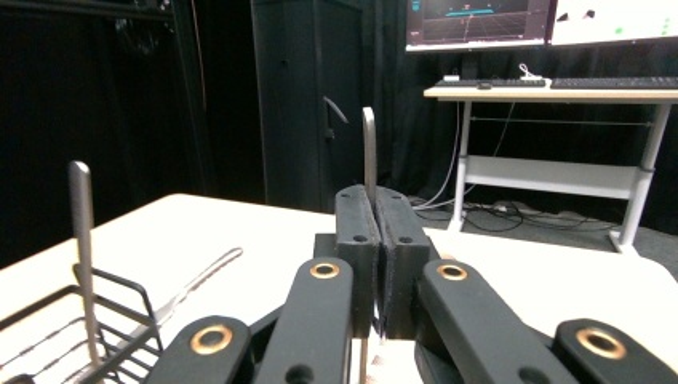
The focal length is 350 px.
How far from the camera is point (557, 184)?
158.1cm

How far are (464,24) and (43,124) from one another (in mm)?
1647

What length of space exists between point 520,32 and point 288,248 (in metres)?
1.510

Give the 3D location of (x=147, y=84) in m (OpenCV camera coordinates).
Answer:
(-0.754, -0.427, 1.367)

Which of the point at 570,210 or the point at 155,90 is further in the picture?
the point at 570,210

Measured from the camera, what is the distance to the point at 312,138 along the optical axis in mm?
1604

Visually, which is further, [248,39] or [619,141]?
[619,141]

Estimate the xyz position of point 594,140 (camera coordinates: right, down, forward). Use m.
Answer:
(1.193, -0.242, 1.610)

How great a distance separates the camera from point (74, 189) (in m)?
0.173

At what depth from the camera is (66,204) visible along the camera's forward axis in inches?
45.49

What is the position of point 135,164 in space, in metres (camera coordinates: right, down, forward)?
(-0.798, -0.109, 1.357)

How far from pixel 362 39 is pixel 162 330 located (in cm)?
190.6

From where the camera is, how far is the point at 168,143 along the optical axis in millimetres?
1481

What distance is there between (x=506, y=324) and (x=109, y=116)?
4.914ft

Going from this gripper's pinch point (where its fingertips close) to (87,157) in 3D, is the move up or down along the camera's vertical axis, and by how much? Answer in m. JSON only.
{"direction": "up", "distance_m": 0.125}

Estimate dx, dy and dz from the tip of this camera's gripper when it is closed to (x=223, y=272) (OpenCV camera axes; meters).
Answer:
(-0.155, 0.096, 0.329)

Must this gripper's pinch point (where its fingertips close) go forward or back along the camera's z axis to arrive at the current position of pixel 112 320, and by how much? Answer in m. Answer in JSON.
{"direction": "forward", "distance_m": 0.255}

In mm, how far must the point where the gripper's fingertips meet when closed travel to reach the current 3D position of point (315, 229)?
433

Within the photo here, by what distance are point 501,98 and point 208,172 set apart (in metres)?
1.247

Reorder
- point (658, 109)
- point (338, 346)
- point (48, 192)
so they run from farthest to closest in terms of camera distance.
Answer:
point (658, 109)
point (48, 192)
point (338, 346)

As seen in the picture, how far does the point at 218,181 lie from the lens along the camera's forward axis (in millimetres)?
1653

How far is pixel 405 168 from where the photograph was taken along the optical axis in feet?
6.931

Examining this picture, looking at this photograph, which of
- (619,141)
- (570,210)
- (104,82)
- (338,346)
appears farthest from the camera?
(570,210)

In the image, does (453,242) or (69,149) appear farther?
(69,149)

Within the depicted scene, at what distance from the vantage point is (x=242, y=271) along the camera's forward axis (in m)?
0.441

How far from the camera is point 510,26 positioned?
1.483 metres

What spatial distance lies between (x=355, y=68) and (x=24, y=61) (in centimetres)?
138.3
